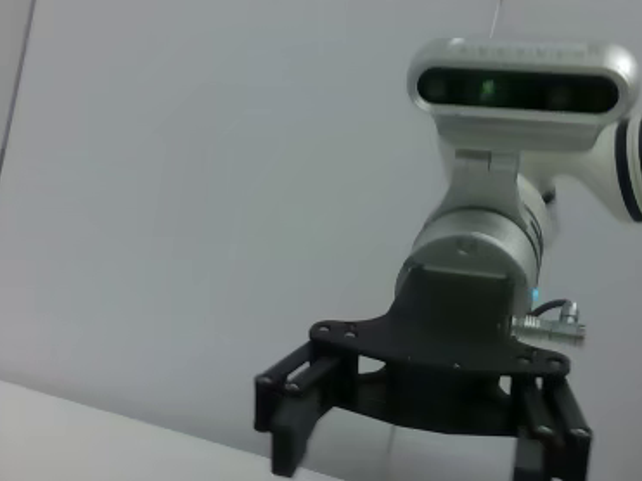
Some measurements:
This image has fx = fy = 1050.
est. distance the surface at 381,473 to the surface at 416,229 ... 212 millimetres
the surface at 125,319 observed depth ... 920 millimetres
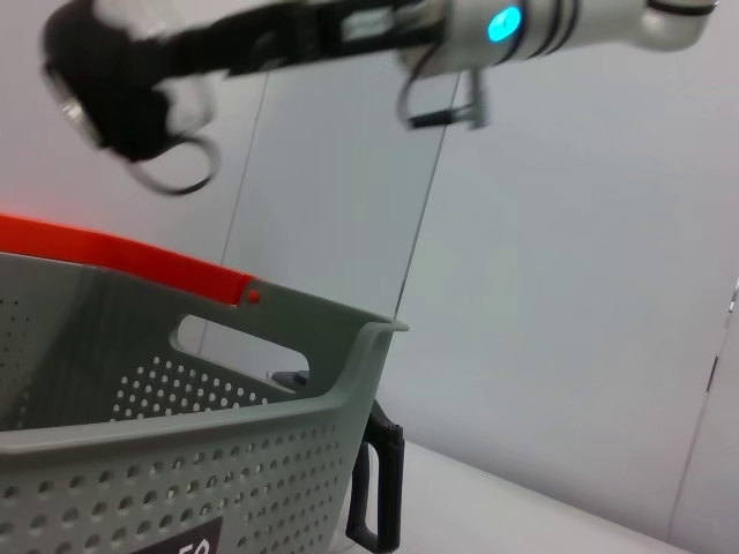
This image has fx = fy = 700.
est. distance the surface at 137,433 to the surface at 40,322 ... 297 millimetres
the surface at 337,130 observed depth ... 733 millimetres
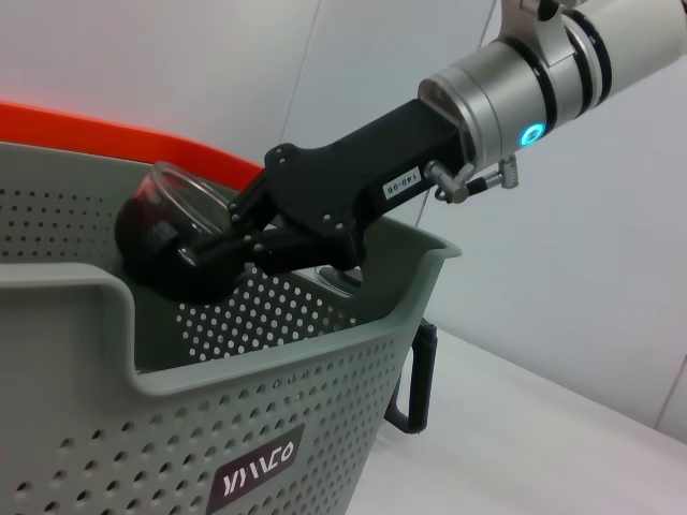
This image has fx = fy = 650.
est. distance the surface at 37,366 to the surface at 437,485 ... 412 millimetres
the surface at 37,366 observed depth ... 158 millimetres
